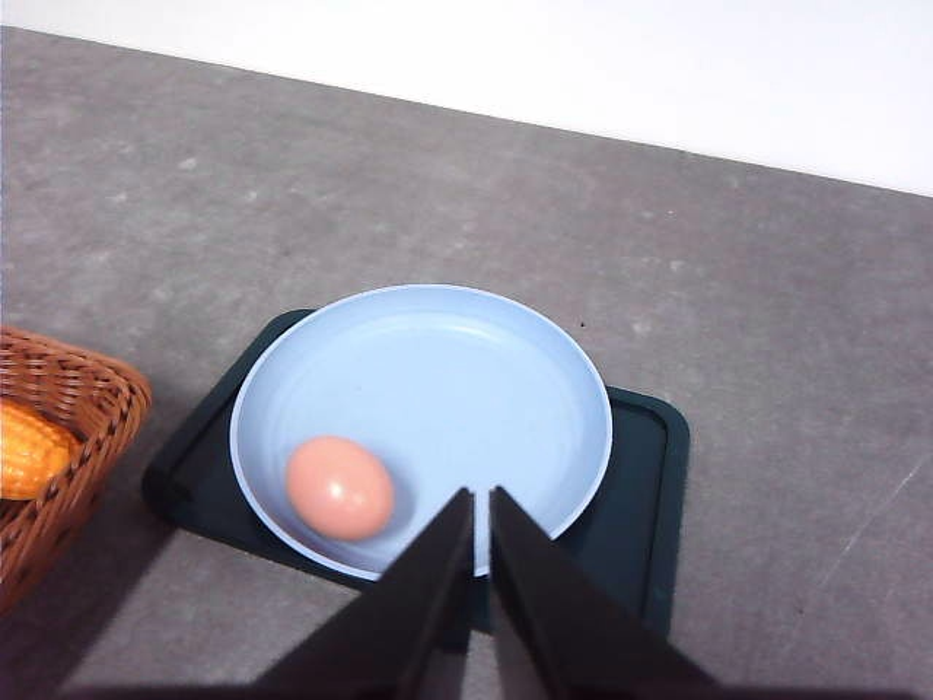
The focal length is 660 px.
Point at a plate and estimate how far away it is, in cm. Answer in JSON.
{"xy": [464, 390], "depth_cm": 38.8}
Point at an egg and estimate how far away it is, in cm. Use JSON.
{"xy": [338, 484], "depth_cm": 29.9}
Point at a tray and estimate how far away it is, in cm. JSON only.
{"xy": [623, 540], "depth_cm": 33.2}
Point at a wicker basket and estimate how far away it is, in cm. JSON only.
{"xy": [82, 390], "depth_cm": 32.2}
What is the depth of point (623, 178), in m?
0.609
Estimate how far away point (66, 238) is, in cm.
49.4
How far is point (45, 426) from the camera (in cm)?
31.4
